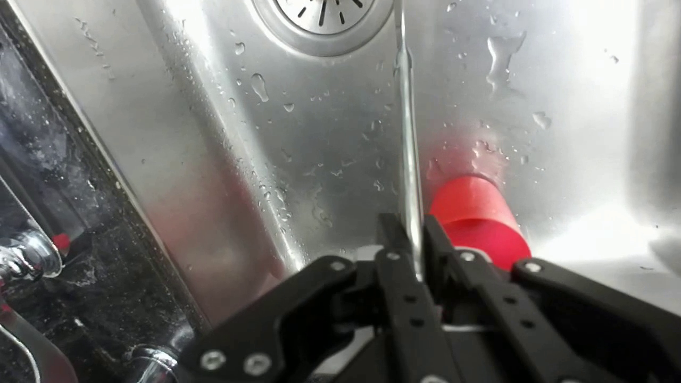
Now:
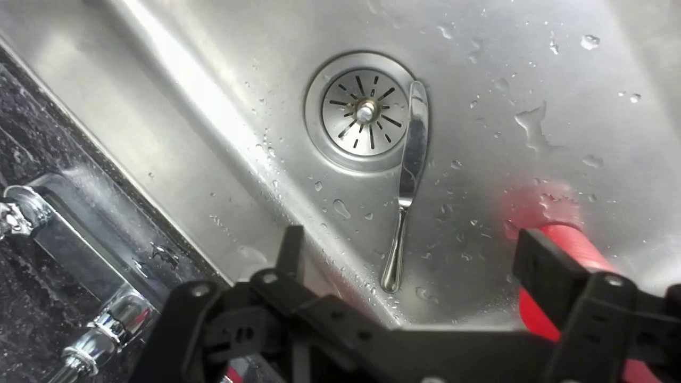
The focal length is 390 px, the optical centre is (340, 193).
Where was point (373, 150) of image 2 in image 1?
[320, 27]
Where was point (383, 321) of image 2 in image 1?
[268, 230]
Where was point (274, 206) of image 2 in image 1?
[176, 51]
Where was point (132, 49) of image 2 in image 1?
out of view
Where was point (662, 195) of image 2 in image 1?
[587, 176]
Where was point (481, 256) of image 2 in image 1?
[393, 190]
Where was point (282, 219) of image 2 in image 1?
[181, 73]
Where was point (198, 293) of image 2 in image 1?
on the gripper
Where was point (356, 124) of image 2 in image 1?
out of view
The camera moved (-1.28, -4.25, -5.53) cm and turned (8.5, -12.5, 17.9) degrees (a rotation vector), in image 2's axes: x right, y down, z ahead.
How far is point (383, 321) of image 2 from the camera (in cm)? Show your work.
Match in image 1: (268, 230)
Lens distortion: small
With the camera's turn undone = (268, 230) rotated by (-8.5, 12.5, -17.9) degrees = (376, 296)
Shift in y = 296 - 321 = -25 px
Pixels from centre = 296 - 193 = 103 px
Depth = (focal length × move down - pixels from centre × move ahead) / shift = (390 × (-4.25) - 103 × (-5.53)) / (-25) = (-1657.5 - (-569.59)) / (-25) = -1087.91 / (-25) = 43.5 cm
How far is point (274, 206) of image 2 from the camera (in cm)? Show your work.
Match in image 1: (176, 51)
Lens distortion: small
With the camera's turn undone = (176, 51) rotated by (-8.5, 12.5, -17.9) degrees = (249, 159)
Shift in y = 159 - 206 = -47 px
Pixels from centre = 159 - 193 = -34 px
Depth = (focal length × move down - pixels from centre × move ahead) / shift = (390 × (-4.25) - (-34) × (-5.53)) / (-47) = (-1657.5 - 188.02) / (-47) = -1845.52 / (-47) = 39.3 cm
